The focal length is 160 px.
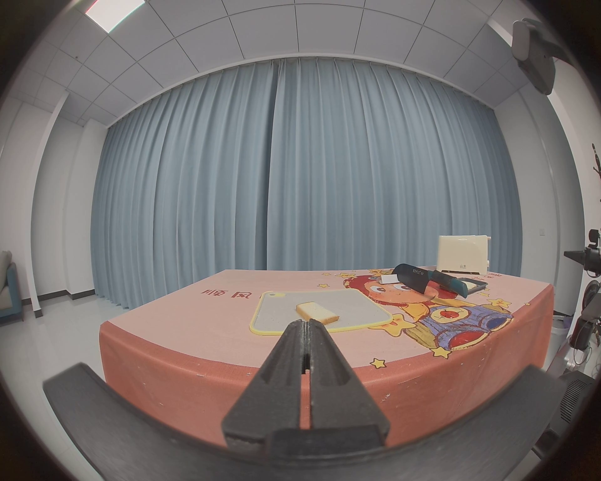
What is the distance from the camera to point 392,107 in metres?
1.17

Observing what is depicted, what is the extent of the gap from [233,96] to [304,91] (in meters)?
0.71

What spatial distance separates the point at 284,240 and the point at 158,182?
56.89 inches

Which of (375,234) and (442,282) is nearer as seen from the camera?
(442,282)

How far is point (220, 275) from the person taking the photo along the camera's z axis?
620mm

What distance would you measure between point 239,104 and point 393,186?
160.7cm

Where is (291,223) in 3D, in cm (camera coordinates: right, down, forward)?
(-6.3, -13.1, 121.9)

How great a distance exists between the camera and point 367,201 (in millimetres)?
1186

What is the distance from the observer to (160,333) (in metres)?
0.20

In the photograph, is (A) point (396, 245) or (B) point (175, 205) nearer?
(A) point (396, 245)

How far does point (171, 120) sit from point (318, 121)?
165.0cm

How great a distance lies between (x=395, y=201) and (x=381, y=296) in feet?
3.45

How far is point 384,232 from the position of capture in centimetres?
118.7

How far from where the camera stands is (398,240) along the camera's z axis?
116.5 cm

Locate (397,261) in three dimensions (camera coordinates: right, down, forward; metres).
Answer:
(0.763, 0.167, 1.172)

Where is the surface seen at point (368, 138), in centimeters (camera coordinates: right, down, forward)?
(56.6, -84.9, 117.1)

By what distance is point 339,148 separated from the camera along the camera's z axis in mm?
1192

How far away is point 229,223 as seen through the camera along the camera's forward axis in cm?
124.7

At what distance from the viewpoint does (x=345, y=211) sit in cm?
119.1

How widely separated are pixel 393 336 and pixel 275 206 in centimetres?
112.6

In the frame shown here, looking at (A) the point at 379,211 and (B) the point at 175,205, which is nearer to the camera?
(A) the point at 379,211
